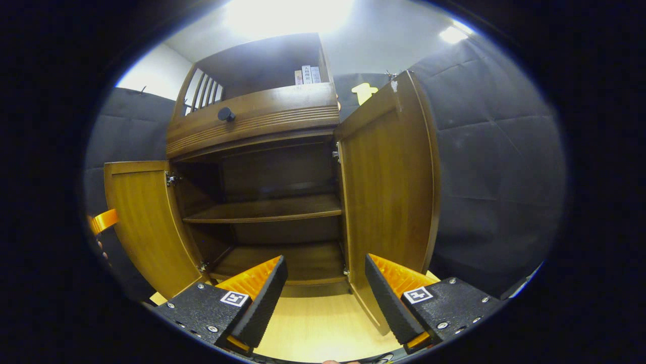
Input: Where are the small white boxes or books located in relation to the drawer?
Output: Above it, in the open upper compartment
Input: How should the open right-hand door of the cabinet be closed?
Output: Push it gently inward on its hinges
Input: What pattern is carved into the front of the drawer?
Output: Horizontal parallel grooves
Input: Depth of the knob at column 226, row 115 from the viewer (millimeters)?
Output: 158 millimeters
